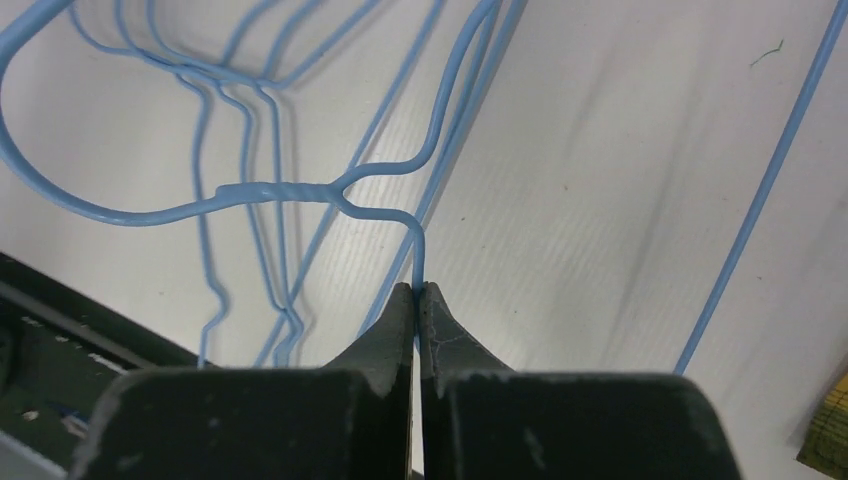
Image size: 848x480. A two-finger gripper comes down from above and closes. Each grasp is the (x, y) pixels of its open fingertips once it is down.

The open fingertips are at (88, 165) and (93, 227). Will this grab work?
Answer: No

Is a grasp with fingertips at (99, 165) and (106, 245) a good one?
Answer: No

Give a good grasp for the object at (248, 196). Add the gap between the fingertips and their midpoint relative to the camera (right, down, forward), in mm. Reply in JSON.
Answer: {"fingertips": [[206, 170], [213, 231]], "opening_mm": 41, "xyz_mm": [-142, -27, 289]}

